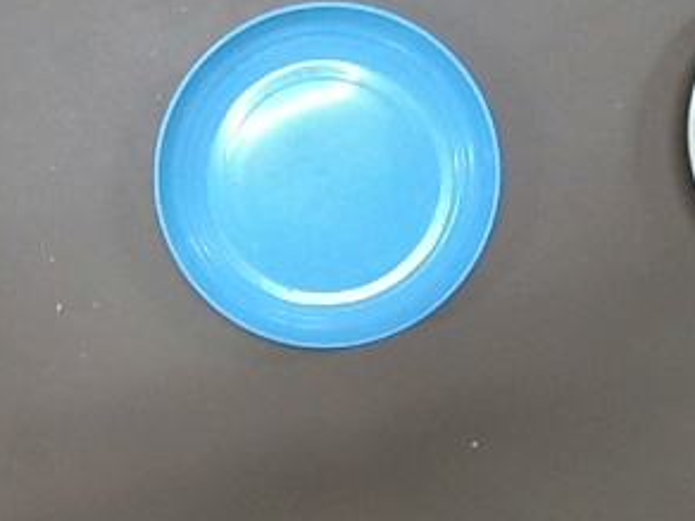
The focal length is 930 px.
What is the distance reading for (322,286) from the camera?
559 mm

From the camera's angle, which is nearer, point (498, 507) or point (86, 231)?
point (86, 231)

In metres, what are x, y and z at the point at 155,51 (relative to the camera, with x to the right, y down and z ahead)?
(-0.115, -0.126, 0.544)

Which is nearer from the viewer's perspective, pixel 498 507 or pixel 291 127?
pixel 291 127

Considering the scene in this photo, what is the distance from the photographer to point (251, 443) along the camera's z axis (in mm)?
572

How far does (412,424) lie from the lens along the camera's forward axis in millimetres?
580

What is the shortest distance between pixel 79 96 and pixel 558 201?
0.295m

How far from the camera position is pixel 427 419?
581 millimetres

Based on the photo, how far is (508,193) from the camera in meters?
0.573

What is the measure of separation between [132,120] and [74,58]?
51 mm

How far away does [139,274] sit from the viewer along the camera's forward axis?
0.556 m

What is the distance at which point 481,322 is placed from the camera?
57.8cm

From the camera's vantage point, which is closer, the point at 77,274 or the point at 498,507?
the point at 77,274

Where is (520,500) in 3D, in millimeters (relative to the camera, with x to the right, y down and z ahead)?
(105, 149, 591)

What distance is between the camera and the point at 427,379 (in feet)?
1.898

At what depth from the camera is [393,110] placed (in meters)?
0.552

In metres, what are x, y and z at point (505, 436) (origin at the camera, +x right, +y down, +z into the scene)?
(0.096, 0.109, 0.586)

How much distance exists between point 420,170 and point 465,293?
81mm

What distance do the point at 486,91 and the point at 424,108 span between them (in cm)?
4.1

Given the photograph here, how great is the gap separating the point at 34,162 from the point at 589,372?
0.362 meters

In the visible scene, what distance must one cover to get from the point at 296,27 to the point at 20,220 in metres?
0.203
